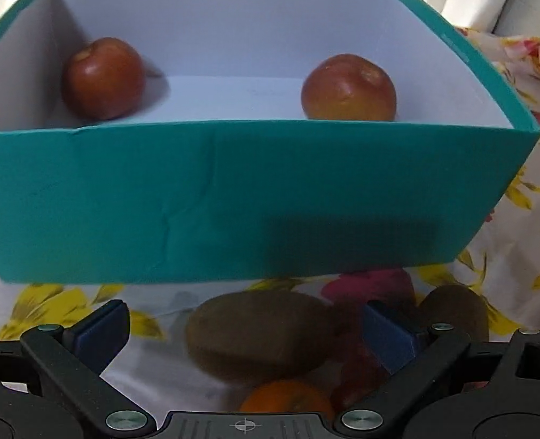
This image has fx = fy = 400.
The brown kiwi seen at (258,343) sits 16.5 cm from the camera.
Looking through the camera, the teal box seen at (221,197) is about 15.8 cm away.
Of the orange seen at (287,394) and the surface at (193,274), the lower depth value goes to the orange seen at (287,394).
Along the camera's viewing axis, the surface at (351,180) is 16.2 cm out.
The depth of the surface at (461,295) is 19.1 cm.
Of the surface at (502,188) and the surface at (532,110), the camera is closer to the surface at (502,188).
From the viewpoint of this photo, the surface at (128,272) is 19.6 cm away.
